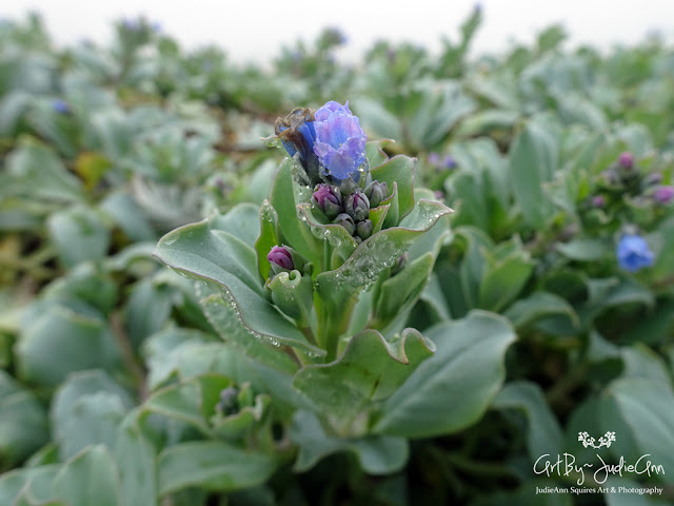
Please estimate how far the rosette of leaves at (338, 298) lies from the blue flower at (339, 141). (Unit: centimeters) Approx. 3.5 cm.
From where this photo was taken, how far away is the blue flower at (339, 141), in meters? Approx. 0.113 m.
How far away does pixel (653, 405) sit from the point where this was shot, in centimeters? Approx. 17.6 cm.
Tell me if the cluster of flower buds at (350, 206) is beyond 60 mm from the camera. Yes.
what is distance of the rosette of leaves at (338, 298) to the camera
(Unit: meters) Approx. 0.131 m.
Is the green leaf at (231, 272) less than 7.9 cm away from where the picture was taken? No.
